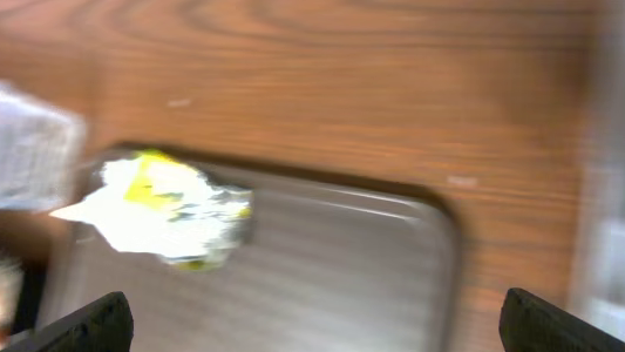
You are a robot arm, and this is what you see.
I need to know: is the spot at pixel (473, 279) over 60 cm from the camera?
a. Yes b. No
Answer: b.
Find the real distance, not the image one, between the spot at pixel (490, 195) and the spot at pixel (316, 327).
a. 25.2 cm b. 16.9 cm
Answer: b.
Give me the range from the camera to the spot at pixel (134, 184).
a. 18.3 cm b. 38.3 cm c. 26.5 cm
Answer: b.
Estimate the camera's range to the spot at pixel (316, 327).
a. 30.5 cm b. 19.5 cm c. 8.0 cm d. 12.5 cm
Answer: a.
